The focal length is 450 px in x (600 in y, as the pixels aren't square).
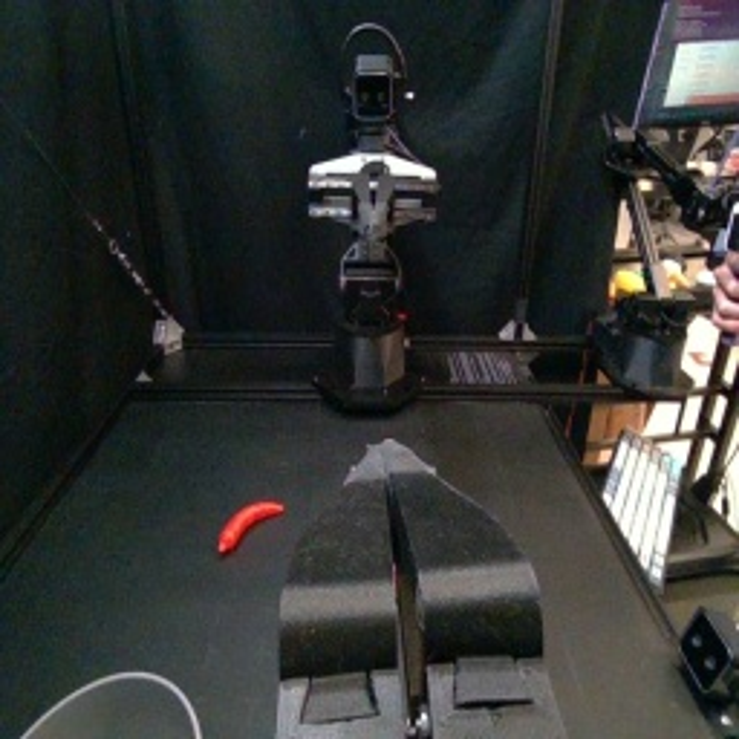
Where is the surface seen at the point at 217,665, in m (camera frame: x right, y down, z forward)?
(-0.161, 0.235, 0.476)

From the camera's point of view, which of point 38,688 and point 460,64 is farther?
point 460,64

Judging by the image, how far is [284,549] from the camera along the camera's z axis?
59.9 centimetres

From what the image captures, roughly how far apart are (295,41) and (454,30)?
33.4 centimetres

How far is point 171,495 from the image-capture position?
0.69m

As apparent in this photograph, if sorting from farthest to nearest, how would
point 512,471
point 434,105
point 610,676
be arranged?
point 434,105 > point 512,471 > point 610,676

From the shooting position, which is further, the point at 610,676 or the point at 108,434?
the point at 108,434

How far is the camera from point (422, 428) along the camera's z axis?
816 mm

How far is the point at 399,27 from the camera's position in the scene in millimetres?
940

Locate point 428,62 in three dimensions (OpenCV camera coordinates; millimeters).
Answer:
(127, -493, 961)

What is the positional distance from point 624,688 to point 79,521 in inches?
28.31

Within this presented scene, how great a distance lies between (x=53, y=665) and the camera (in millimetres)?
486

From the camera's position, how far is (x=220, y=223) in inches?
41.72

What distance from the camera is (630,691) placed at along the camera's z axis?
453mm

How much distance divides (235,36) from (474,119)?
528 mm

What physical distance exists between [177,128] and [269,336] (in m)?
0.40

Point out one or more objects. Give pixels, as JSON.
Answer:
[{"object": "chile", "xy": [243, 521]}]

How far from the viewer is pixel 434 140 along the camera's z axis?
1.01 meters
